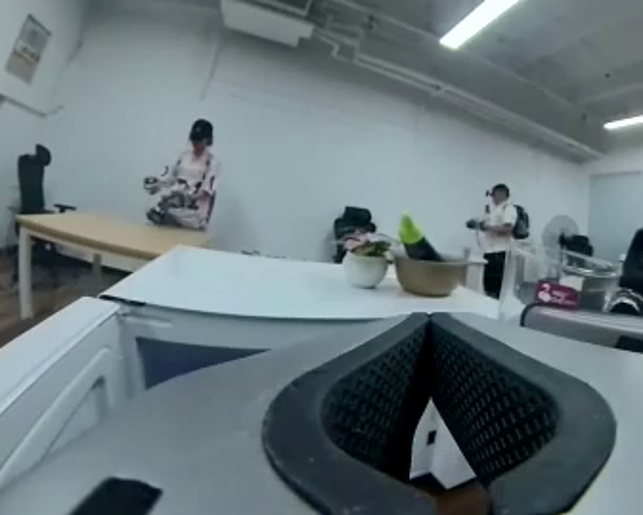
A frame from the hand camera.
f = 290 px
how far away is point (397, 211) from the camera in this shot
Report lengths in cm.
358.1 centimeters
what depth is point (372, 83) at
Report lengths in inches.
126.7 inches
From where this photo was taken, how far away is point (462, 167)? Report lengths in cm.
360.8 centimeters
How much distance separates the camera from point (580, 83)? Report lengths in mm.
2785 millimeters
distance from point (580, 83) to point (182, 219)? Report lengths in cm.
573.5 centimeters
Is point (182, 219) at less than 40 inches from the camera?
no
